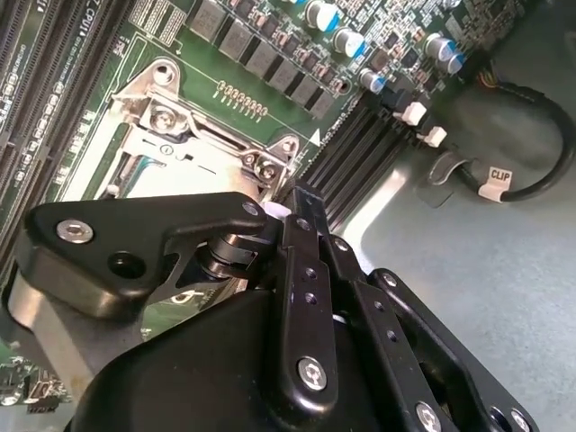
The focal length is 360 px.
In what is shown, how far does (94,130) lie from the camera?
116mm

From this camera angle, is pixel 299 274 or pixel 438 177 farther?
pixel 438 177

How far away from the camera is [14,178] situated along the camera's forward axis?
4.53 inches

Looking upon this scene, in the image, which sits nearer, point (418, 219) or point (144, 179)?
point (144, 179)

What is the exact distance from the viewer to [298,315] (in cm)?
7.5

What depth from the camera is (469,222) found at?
15.5 cm

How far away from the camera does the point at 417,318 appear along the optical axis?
103 mm

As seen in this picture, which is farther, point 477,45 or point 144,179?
point 477,45

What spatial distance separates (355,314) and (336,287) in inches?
0.56

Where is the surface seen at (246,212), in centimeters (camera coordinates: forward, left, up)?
(10.7, 1.2, 0.1)

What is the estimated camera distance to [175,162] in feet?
0.418

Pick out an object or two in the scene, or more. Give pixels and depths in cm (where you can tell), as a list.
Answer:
- clipped cable [499, 180]
- cpu cover [172, 135]: 12.2 cm

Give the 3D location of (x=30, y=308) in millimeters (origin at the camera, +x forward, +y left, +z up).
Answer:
(67, 49, -18)

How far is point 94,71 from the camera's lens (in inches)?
4.17

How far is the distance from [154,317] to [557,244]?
7.08 inches

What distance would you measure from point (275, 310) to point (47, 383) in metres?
0.169

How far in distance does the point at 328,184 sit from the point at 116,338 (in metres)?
0.122

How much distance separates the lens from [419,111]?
0.142 meters
